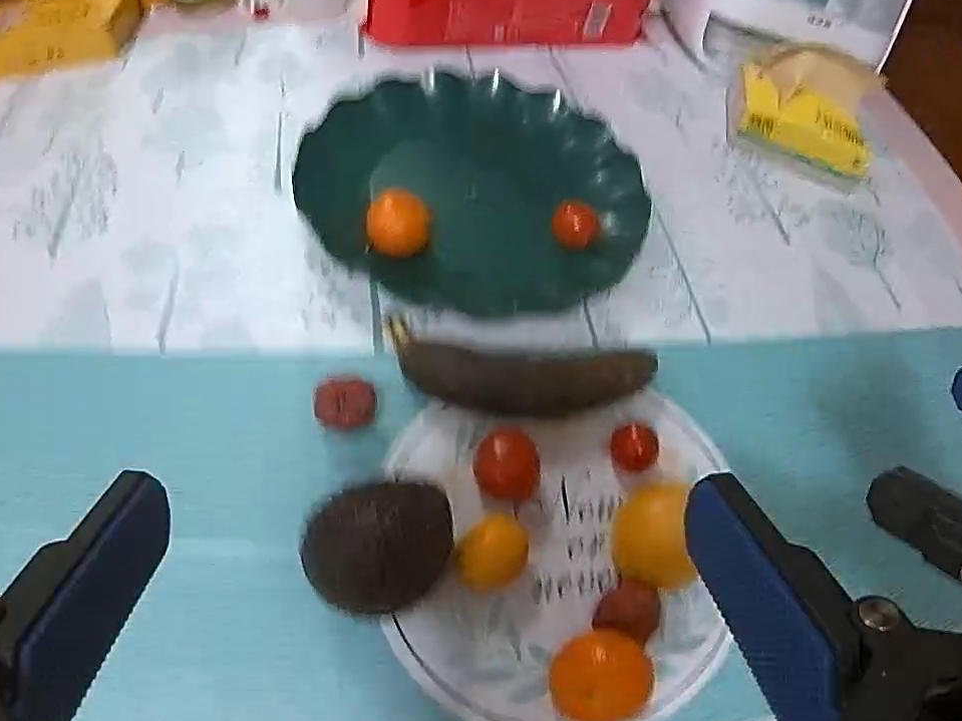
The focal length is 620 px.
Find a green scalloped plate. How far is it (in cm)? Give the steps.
Pixel: (487, 150)
Edge pixels: (297, 154), (646, 229)
Span in the image = sqrt((646 - 297)^2 + (229 - 154)^2) = 357 px
Actual span ≈ 23.9 cm
Distance from the camera = focal length * actual span / span in the image = 620 * 23.9 / 357 = 41.5 cm
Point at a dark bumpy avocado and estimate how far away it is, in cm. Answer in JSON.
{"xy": [375, 545], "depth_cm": 22.5}
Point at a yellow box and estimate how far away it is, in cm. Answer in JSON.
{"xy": [74, 24], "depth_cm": 48.4}
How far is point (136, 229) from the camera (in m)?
0.388
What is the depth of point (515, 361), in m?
0.308
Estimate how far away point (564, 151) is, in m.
0.448
